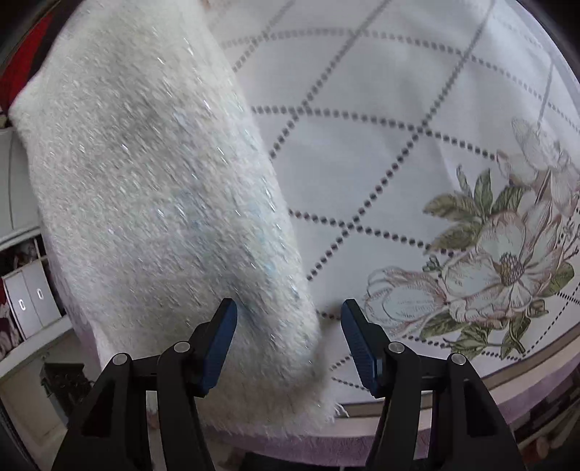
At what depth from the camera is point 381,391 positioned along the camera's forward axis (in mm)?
52

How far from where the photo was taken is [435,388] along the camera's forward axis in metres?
0.048

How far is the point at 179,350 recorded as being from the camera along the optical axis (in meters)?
0.063

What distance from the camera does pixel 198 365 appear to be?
0.060m

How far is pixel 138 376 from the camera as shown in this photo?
0.167 ft

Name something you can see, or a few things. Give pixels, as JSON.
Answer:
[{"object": "flowered bedspread", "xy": [381, 163]}]
